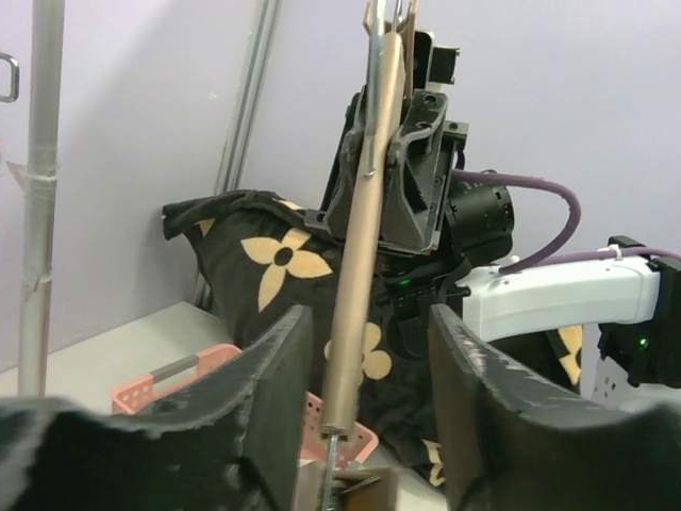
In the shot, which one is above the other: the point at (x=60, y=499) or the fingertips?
In the shot, the fingertips are above the point at (x=60, y=499).
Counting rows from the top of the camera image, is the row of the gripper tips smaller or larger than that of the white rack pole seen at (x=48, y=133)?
The row number is larger for the gripper tips.
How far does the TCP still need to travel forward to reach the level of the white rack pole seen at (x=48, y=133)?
24.7 centimeters forward.
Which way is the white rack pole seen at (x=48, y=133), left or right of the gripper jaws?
Left, as far as I can tell.
